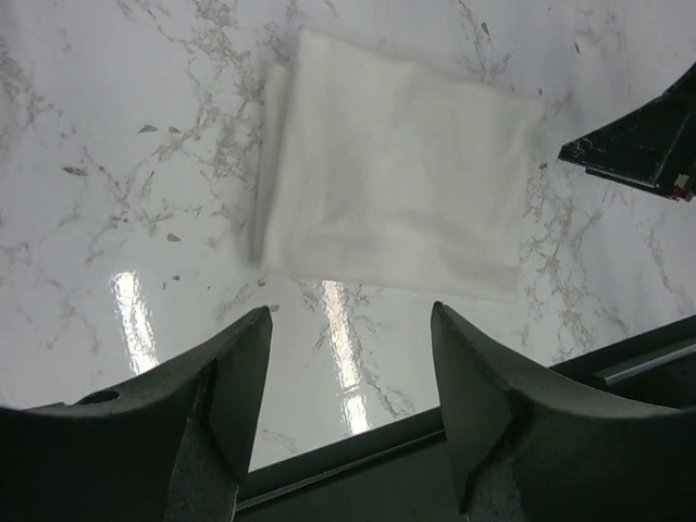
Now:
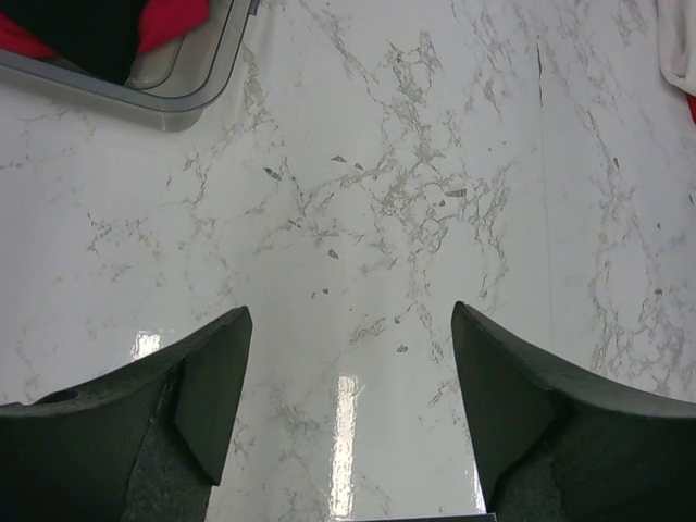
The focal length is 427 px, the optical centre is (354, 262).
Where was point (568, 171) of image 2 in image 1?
[427, 57]
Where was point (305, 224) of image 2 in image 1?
[131, 216]
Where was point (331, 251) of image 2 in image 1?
[170, 236]
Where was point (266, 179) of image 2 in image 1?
[70, 180]
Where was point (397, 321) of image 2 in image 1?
[261, 283]
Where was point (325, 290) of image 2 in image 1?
[176, 277]
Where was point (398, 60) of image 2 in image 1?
out of view
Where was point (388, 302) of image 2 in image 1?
[247, 268]
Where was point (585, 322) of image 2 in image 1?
[466, 222]
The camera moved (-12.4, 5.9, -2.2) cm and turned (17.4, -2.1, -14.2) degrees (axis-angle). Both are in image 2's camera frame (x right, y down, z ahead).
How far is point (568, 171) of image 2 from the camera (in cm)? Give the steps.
Same point in image 1: (427, 57)
Lens distortion: small
With the camera's turn undone = (427, 57) rotated by (-17.4, 2.1, 14.2) degrees = (466, 221)
Parallax in x = 466 - 568 = -102 px
Pixels from centre = 466 - 354 = 112 px
Depth = (focal length · move right - pixels from centre · move ahead) / parallax = (427 · (-12.4) - 112 · (-2.2)) / (-102) = (-5294.8 - (-246.4)) / (-102) = -5048.4 / (-102) = 49.5 cm
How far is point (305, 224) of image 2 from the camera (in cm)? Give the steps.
Same point in image 1: (131, 216)
Lens distortion: small
With the camera's turn undone = (131, 216) rotated by (-17.4, 2.1, 14.2) degrees = (153, 294)
Parallax in x = 153 - 305 = -152 px
Pixels from centre = 153 - 354 = -201 px
Depth = (focal length · move right - pixels from centre · move ahead) / parallax = (427 · (-12.4) - (-201) · (-2.2)) / (-152) = (-5294.8 - 442.2) / (-152) = -5737 / (-152) = 37.7 cm
